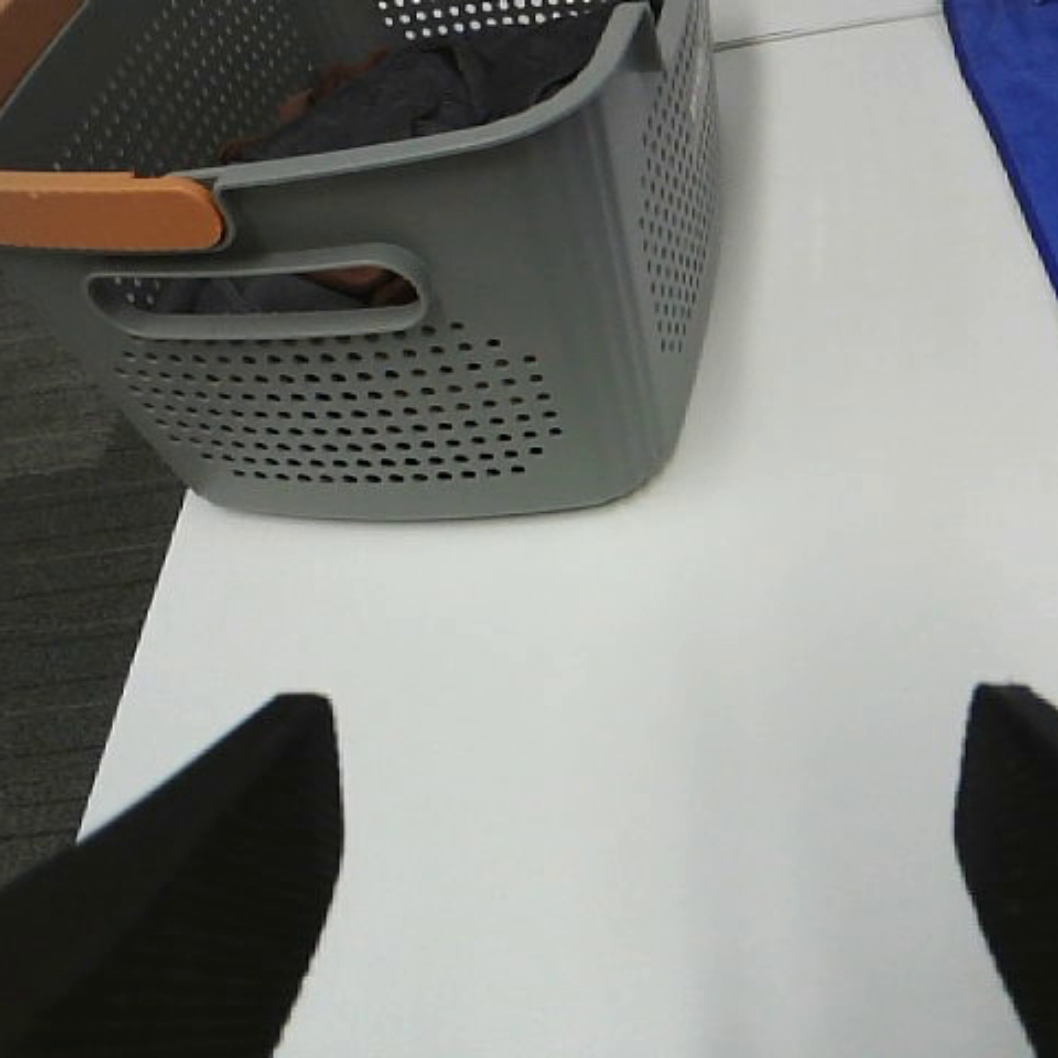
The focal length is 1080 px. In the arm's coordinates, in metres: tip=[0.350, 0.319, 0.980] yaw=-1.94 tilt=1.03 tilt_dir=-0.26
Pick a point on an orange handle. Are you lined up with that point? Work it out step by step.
Orange handle: pixel (82, 208)
Where the gripper would land, going straight down: below the picture
Gap right in the picture ≈ -0.181 m
Gap up in the picture ≈ 0.219 m
Picture right, in the arm's axes = (cos(yaw), sin(yaw)) = (cos(-1.94), sin(-1.94)) = (-0.361, -0.933)
Picture up, in the arm's axes = (-sin(yaw), cos(yaw)) = (0.933, -0.361)
Move = gap right × picture right + gap up × picture up = -0.181 × (-0.361, -0.933) + 0.219 × (0.933, -0.361) = (0.270, 0.090) m
New position = tip + move = (0.350, 0.319) + (0.270, 0.090) = (0.620, 0.409) m
Length of the move = √(0.270² + 0.090²) = 0.285 m
Lined up (within 0.02 m)? 0.285 ≥ 0.02, so no
